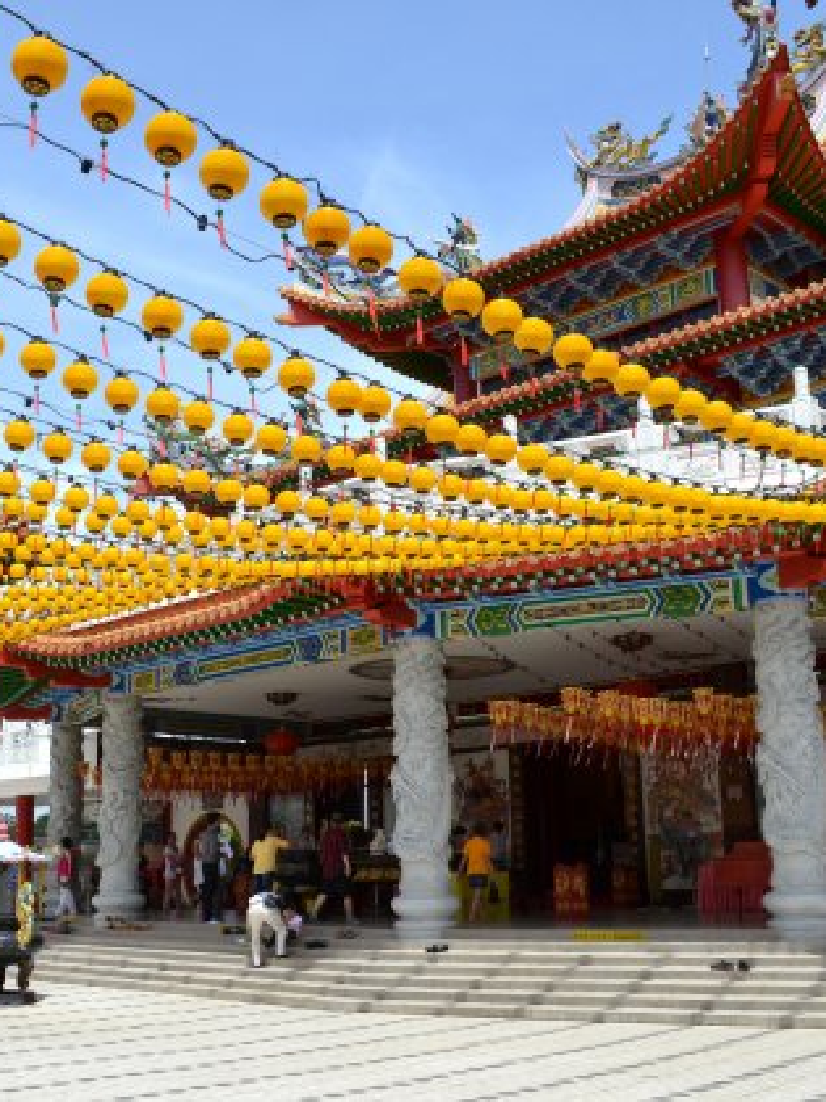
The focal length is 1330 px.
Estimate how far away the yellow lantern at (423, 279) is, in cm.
585.5
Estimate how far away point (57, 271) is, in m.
5.629
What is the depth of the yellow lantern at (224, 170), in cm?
518.0
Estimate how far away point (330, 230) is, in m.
5.504
